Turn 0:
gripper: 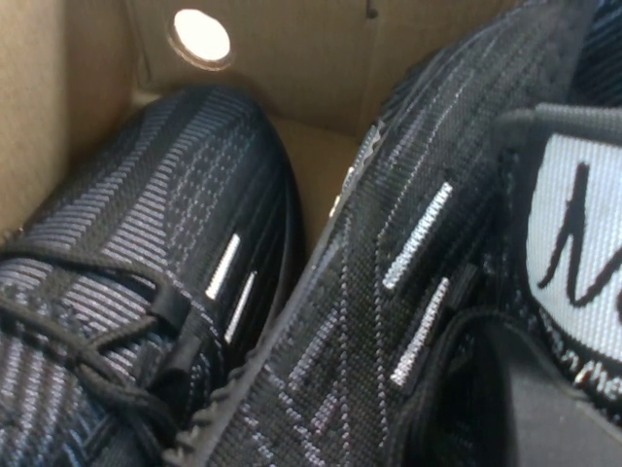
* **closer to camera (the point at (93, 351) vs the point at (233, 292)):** point at (93, 351)
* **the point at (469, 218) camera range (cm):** 11
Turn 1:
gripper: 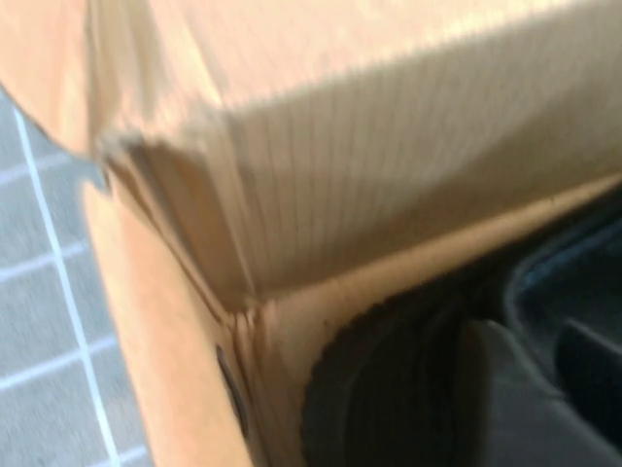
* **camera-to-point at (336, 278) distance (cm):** 22
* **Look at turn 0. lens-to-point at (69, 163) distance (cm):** 23
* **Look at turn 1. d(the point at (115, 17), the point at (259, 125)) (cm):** 4
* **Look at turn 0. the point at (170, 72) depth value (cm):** 26
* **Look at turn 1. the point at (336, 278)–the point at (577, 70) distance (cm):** 11
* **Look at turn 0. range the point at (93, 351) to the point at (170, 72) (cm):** 16
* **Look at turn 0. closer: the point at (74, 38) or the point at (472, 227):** point at (472, 227)
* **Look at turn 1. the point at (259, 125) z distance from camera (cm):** 11
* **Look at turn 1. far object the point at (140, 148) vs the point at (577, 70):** point at (577, 70)
